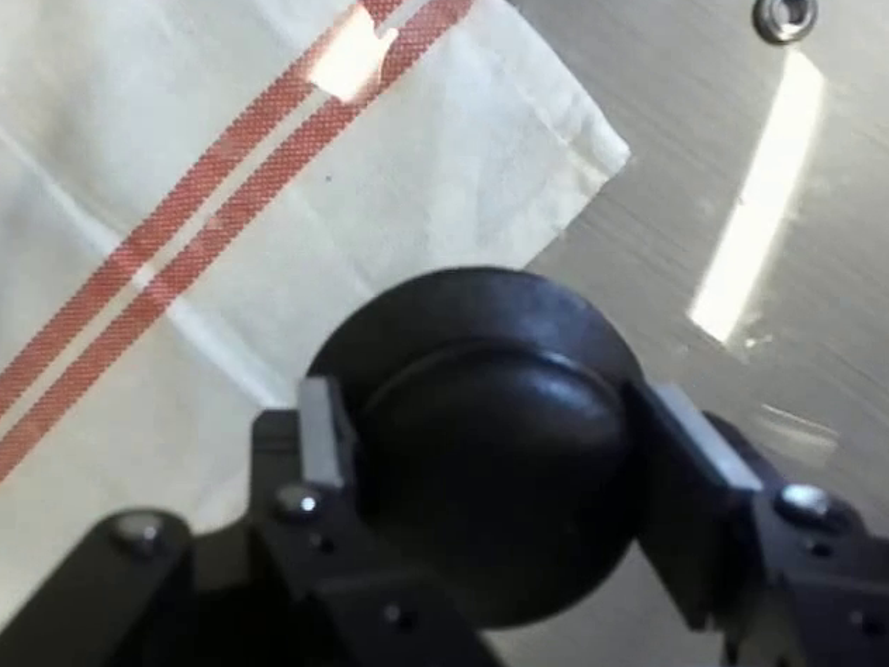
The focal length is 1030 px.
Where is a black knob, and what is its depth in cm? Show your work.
Location: (493, 487)
Edge pixels: (443, 271), (558, 612)
Size in the image = √((558 − 443)² + (612 − 271)²) = 360 px
Physical size ≈ 5.6 cm
Distance from the camera = focal length × physical size ÷ size in the image = 1030 × 5.6 ÷ 360 = 16.0 cm
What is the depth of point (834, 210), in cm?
31.9
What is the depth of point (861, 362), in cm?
33.7
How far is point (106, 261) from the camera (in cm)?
32.2
